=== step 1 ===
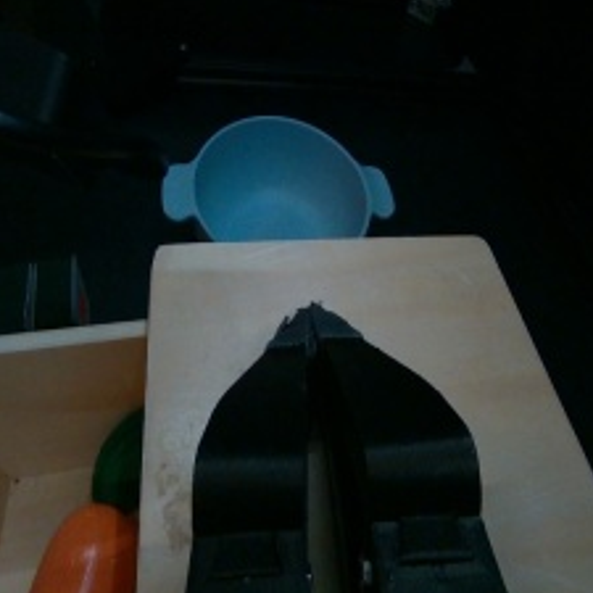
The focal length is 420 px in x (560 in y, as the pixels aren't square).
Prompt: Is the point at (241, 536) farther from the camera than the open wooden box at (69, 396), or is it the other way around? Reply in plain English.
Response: The more distant is the open wooden box at (69, 396).

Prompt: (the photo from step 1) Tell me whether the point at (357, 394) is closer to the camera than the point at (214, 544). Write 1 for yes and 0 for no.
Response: 0

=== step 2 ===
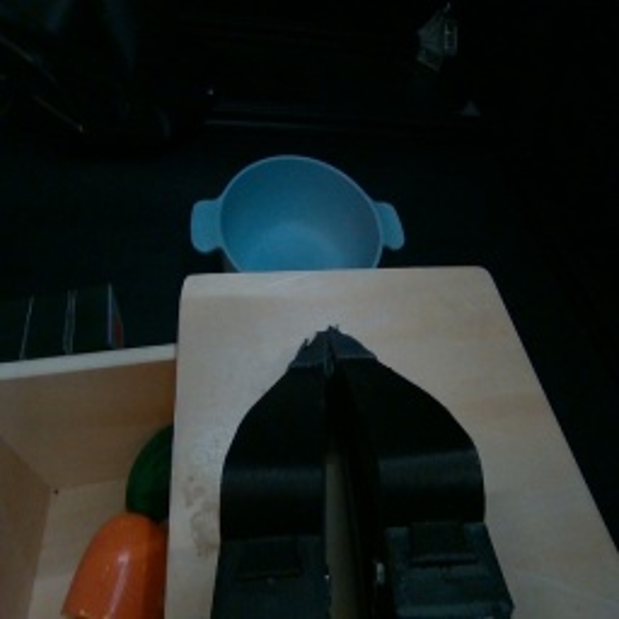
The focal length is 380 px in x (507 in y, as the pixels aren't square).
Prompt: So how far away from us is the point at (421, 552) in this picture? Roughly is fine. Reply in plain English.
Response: It's roughly 0.07 m from the lens.

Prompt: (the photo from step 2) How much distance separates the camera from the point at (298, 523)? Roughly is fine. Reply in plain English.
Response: 0.07 m or so.

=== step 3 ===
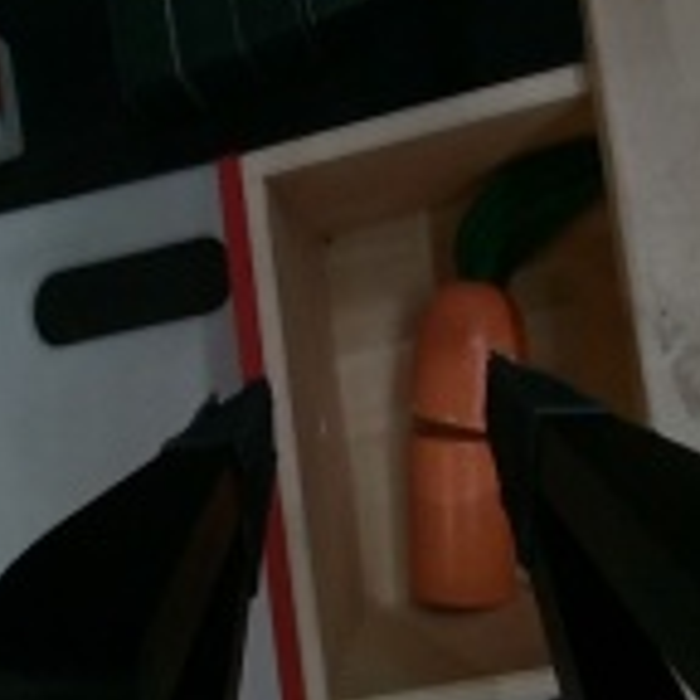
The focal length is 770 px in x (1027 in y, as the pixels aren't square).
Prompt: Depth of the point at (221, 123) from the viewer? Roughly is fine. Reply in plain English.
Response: 0.31 m from the camera.

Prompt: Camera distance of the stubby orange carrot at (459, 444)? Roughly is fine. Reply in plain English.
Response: Estimated at 0.24 m.

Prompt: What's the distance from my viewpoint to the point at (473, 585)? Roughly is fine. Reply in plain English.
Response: Depth: 0.24 m.

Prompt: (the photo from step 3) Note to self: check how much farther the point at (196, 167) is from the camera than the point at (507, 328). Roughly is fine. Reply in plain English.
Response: 0.06 m farther.

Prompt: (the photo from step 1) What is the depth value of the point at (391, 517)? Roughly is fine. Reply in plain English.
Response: 0.07 m, roughly.

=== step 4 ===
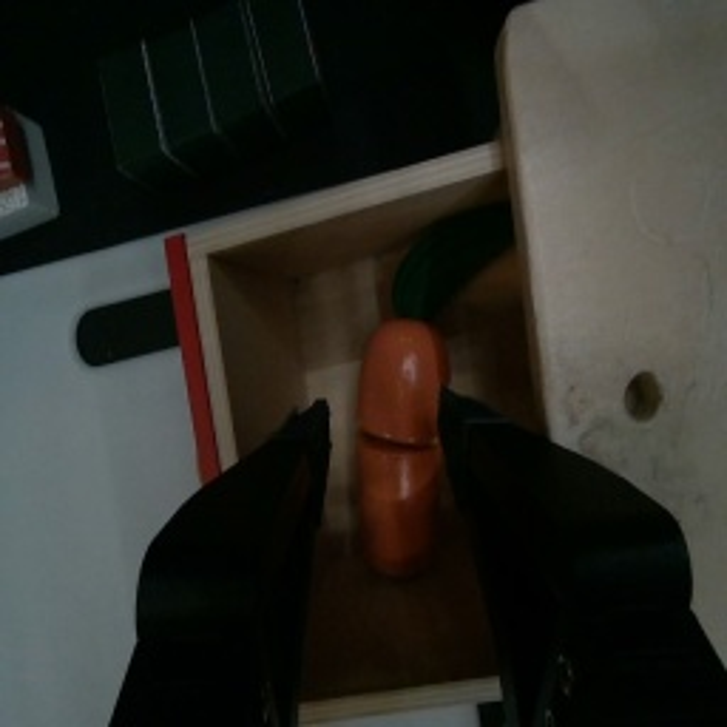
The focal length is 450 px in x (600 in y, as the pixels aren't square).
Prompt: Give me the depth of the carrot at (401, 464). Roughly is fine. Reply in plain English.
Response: Somewhere near 0.18 m.

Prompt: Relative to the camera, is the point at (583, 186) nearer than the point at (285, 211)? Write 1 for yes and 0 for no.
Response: 1

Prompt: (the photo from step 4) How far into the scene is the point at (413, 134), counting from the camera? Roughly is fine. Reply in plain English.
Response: Estimated at 0.22 m.

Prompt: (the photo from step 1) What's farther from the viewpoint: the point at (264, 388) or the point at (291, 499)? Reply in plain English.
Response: Probably the point at (264, 388).

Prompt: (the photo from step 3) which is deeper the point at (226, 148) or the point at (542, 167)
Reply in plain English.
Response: Farther: the point at (226, 148)

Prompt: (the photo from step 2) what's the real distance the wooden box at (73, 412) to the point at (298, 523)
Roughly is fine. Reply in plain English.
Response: About 0.16 m.

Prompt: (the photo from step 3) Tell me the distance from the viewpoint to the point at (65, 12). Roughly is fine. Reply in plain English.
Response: It's roughly 0.32 m from the lens.

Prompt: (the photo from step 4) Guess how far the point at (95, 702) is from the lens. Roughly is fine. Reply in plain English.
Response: Its depth is about 0.23 m.

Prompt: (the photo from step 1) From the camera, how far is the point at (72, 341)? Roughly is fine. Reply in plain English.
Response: The depth is 0.17 m.

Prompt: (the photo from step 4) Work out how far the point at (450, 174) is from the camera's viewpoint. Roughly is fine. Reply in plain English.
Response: It's about 0.14 m away.

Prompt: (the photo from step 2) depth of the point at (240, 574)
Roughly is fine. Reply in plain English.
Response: About 0.07 m.

